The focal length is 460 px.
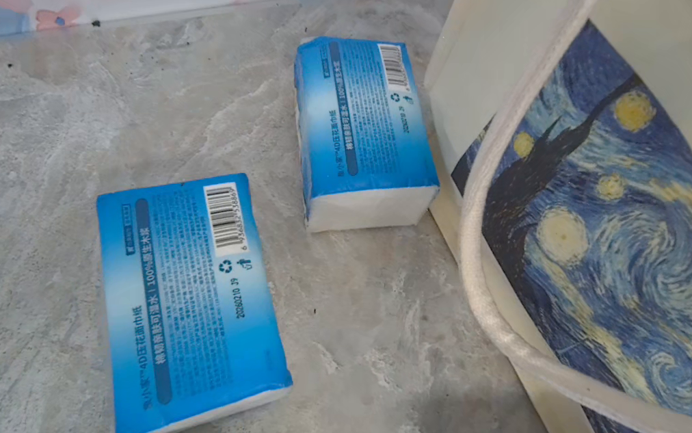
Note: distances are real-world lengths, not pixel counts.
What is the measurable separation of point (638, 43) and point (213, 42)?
1.150ft

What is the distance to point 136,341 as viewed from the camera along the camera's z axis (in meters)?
0.249

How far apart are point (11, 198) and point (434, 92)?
314 mm

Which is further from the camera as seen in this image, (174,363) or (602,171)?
(174,363)

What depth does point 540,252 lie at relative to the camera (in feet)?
0.862

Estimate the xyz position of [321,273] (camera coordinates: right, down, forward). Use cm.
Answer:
(-1.8, 4.0, 35.2)

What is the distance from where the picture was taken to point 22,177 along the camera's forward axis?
1.144 ft

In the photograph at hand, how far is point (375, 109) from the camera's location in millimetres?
333

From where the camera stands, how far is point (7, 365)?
300 mm

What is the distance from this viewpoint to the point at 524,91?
0.192 meters

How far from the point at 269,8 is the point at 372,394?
34.8 centimetres

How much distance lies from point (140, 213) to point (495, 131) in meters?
0.205

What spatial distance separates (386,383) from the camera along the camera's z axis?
326mm

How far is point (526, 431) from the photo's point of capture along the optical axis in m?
0.327

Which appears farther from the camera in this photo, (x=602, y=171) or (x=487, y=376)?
(x=487, y=376)

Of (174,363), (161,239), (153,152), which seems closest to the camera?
(174,363)

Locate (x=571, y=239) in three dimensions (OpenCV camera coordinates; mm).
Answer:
(123, 11, 245)

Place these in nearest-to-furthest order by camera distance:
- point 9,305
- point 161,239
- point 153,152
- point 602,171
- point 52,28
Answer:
point 602,171 → point 161,239 → point 9,305 → point 153,152 → point 52,28

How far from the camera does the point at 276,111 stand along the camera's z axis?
15.95 inches

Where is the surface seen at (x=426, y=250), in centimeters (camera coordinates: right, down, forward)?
(6.6, 2.5, 37.2)

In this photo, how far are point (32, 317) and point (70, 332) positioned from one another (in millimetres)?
26

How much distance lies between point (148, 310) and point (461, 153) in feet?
0.698
